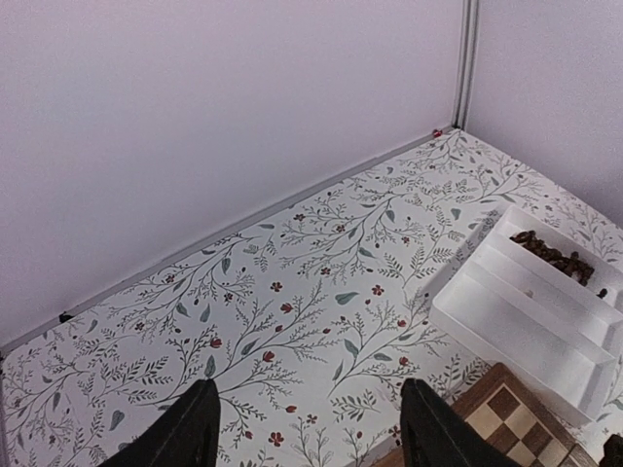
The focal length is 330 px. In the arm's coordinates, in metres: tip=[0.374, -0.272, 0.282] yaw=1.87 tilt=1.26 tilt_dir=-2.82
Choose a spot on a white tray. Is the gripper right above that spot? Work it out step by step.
White tray: at (522, 315)
Where the gripper would land: below the picture
Gap right in the picture: about 0.272 m
Gap up in the picture: about 0.164 m
Picture right, in the arm's axes = (cos(yaw), sin(yaw)) = (cos(1.87), sin(1.87)) = (-0.295, 0.956)
Picture up, in the arm's axes = (-sin(yaw), cos(yaw)) = (-0.956, -0.295)
Move = gap right * picture right + gap up * picture up = 0.272 * (-0.295, 0.956) + 0.164 * (-0.956, -0.295) = (-0.237, 0.212) m
New position = tip + move = (0.374, -0.272) + (-0.237, 0.212) = (0.137, -0.060) m
Length of the move = sqrt((-0.237)^2 + 0.212^2) = 0.318 m
Lined up (within 0.02 m)? 0.318 >= 0.02, so no
